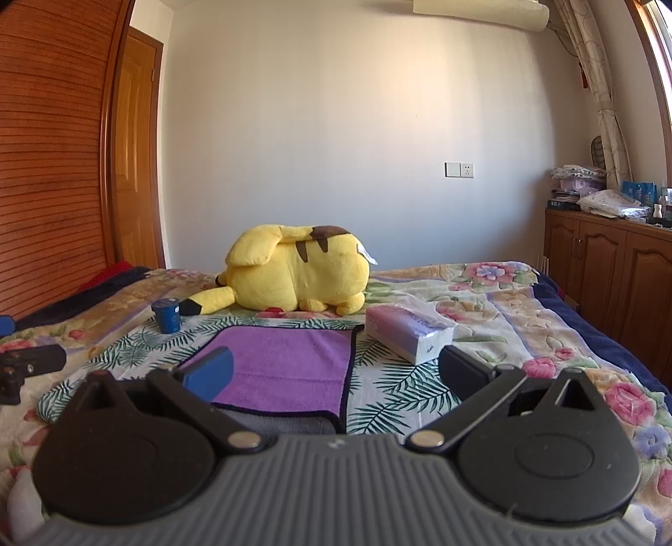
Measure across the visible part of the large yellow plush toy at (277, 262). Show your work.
Physical size ≈ 21.3 cm
Opposite edges: (277, 225), (277, 307)
Size in the image = 307 − 225 = 82 px
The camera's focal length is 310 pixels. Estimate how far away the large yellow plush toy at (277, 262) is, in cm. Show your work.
Depth = focal length × physical size / size in the image = 310 × 21.3 / 82 = 80.5 cm
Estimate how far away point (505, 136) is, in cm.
149.1
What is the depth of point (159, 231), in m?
1.833
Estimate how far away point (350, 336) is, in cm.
58.8
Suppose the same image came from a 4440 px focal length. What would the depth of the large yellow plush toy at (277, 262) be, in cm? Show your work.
Depth = focal length × physical size / size in the image = 4440 × 21.3 / 82 = 1153.3 cm
